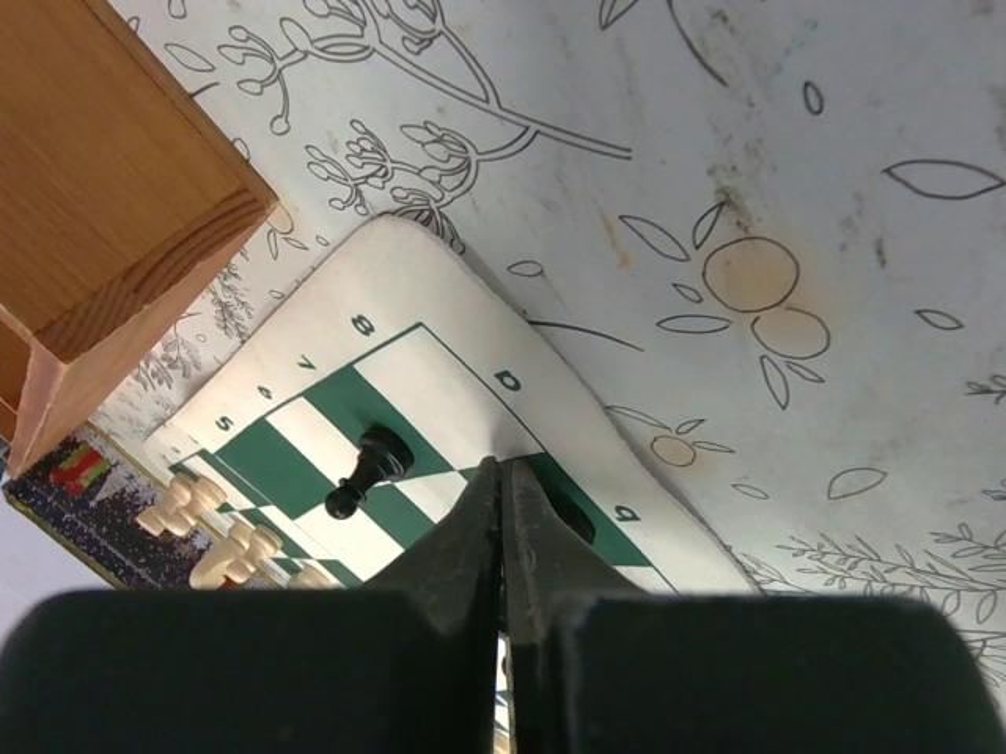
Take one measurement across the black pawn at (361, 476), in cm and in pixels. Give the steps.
Actual size ≈ 2.5 cm
Edges: (327, 511), (399, 439)
Size in pixels = sqrt((399 - 327)^2 + (511 - 439)^2) = 102 px
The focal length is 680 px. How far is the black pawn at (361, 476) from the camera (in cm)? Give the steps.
Depth = focal length * actual size / size in pixels = 680 * 2.5 / 102 = 16.7 cm
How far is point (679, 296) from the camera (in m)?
0.095
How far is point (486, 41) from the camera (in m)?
0.083
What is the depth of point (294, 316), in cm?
15.8
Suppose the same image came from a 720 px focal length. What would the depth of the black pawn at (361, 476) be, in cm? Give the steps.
Depth = focal length * actual size / size in pixels = 720 * 2.5 / 102 = 17.6 cm
